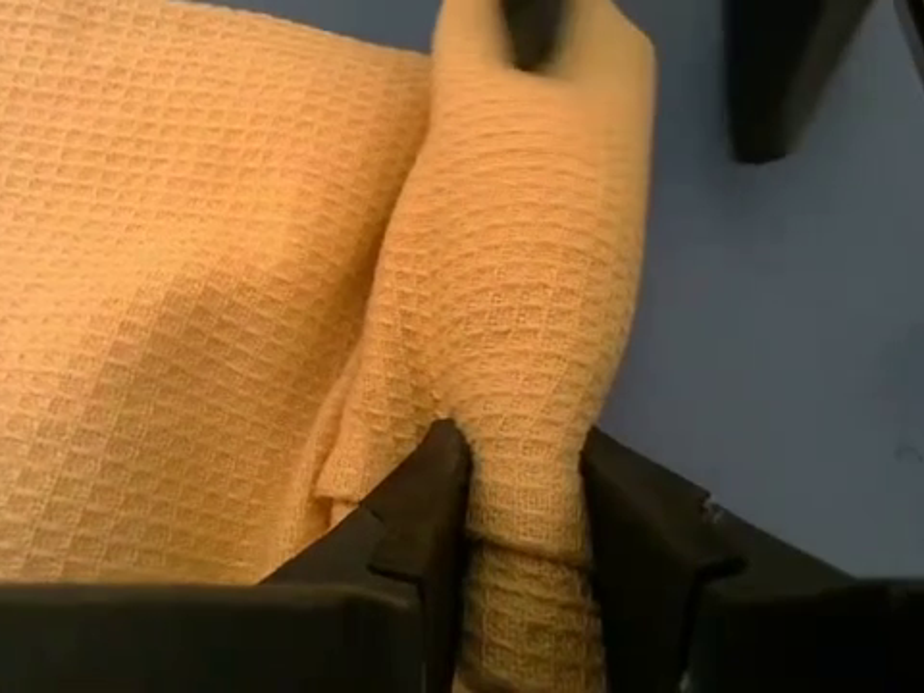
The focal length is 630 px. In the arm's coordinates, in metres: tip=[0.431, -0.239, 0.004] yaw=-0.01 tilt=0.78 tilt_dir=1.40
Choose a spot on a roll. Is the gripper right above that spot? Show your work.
Roll: at (518, 453)
Spot straight below the gripper: (509, 461)
Error right in the image ≈ -0.003 m
Error up in the image ≈ -0.003 m
Image right, in the arm's axes = (cos(yaw), sin(yaw)) = (cos(-0.01), sin(-0.01)) = (1.000, -0.010)
Image up, in the arm's axes = (-sin(yaw), cos(yaw)) = (0.010, 1.000)
Move = error right × image right + error up × image up = -0.003 × (1.000, -0.010) + (-0.003) × (0.010, 1.000) = (-0.003, -0.003) m
Target = tip + move = (0.431, -0.239) + (-0.003, -0.003) = (0.428, -0.242) m
Distance to move = √((-0.003)² + (-0.003)²) = 0.004 m
Lined up (within 0.02 m)? 0.004 < 0.02, so yes
